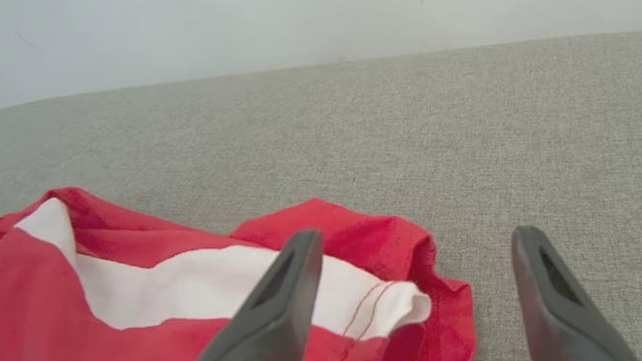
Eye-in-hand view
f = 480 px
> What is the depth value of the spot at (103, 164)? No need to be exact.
roughly 0.39 m
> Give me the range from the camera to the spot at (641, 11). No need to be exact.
roughly 0.46 m
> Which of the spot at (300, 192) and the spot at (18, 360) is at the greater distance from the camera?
the spot at (300, 192)
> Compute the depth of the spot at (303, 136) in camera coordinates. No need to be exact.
roughly 0.34 m
